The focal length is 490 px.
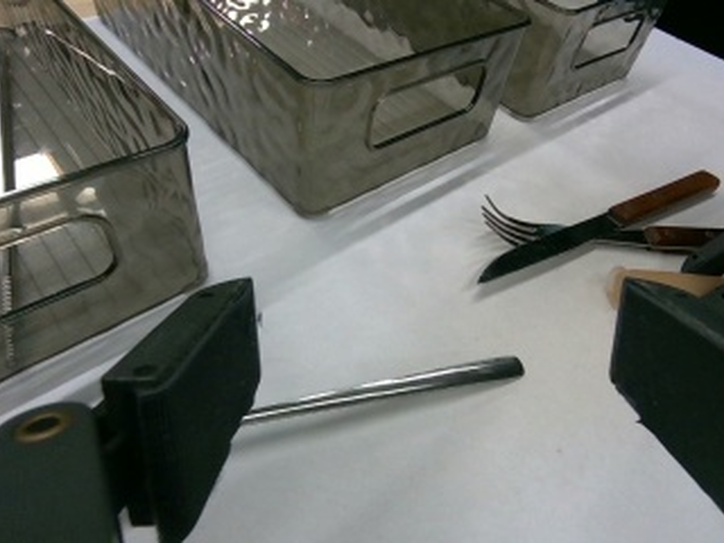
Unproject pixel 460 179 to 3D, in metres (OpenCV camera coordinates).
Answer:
(0.059, -0.055, 0.290)

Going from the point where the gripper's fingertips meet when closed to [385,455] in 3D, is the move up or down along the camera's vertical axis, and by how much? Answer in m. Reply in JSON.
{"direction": "down", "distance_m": 0.060}

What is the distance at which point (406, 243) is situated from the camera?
25.1 centimetres

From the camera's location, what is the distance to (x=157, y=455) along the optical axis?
66 mm

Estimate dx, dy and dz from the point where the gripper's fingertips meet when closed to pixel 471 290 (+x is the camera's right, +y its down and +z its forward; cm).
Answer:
(3.5, 0.2, 12.2)

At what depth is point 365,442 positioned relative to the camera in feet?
0.599

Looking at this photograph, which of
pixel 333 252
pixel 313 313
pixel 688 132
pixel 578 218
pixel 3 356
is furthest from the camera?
pixel 688 132

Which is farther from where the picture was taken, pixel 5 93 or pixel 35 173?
pixel 5 93

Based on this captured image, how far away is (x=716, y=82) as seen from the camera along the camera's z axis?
42.0cm

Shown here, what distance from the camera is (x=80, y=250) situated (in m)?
0.224

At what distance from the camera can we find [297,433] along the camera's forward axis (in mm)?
183

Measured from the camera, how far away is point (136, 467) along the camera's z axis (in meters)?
0.067

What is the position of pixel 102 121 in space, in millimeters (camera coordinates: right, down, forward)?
(-127, -74, 250)

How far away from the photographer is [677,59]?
44.0 centimetres

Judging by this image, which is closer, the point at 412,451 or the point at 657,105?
the point at 412,451

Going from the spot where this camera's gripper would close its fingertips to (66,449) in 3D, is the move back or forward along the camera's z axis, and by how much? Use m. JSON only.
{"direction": "back", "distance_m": 0.053}

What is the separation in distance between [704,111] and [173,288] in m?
0.421

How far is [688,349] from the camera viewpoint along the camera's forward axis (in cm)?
7.3

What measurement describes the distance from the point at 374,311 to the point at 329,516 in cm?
8.8

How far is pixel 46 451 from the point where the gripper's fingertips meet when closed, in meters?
0.077

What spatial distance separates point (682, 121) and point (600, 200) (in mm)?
150

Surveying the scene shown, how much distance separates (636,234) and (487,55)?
0.423 ft

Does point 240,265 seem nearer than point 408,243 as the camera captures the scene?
Yes

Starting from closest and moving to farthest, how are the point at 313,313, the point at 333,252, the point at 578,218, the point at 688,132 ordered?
the point at 313,313
the point at 333,252
the point at 578,218
the point at 688,132

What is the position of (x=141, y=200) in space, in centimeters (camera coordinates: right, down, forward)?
(-7.3, -2.4, 16.9)

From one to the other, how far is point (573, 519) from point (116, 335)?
18.6cm

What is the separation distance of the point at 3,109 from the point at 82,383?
0.185m
